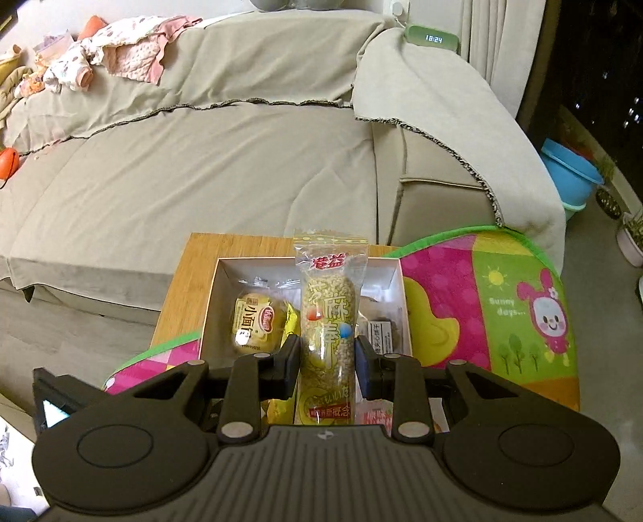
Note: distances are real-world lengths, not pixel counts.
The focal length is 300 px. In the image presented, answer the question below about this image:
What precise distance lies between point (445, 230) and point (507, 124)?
0.225m

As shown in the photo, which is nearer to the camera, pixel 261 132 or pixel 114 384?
pixel 114 384

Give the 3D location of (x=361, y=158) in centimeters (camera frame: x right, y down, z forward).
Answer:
(7.1, -24.8, 60.7)

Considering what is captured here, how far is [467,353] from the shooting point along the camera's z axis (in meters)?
0.317

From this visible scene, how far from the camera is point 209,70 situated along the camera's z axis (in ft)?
2.161

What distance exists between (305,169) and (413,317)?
380 millimetres

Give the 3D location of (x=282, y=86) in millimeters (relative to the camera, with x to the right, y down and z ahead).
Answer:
(-128, -520, 706)

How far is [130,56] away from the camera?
0.570 meters

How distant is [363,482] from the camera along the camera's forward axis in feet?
0.140

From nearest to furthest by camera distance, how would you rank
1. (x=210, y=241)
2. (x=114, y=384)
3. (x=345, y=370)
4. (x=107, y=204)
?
(x=345, y=370) < (x=114, y=384) < (x=210, y=241) < (x=107, y=204)

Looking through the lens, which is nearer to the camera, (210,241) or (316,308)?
(316,308)

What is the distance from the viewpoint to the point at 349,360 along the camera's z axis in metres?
0.125

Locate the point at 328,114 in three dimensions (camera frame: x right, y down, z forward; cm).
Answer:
(0.1, -41.7, 70.1)

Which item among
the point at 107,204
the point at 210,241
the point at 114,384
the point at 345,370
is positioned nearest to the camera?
the point at 345,370

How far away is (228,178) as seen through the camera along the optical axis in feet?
1.844

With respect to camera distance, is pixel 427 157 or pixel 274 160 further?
pixel 274 160

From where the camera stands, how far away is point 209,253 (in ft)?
1.291

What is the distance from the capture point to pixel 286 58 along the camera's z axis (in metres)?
0.640

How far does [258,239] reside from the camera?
1.331 feet

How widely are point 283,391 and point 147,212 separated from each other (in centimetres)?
57.7

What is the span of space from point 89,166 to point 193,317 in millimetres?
676

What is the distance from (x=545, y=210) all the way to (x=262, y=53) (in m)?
0.758

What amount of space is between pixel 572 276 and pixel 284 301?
123.6 cm
